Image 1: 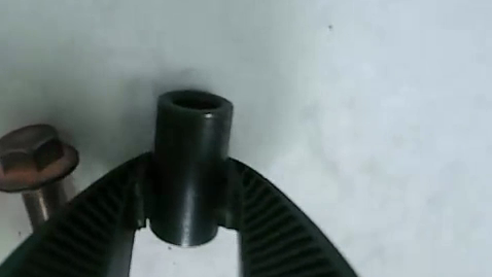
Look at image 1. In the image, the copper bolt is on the left.
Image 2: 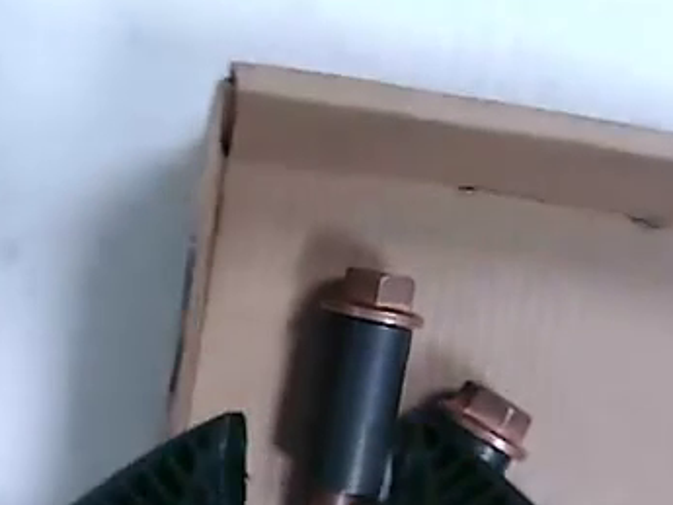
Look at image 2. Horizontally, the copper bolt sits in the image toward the right.
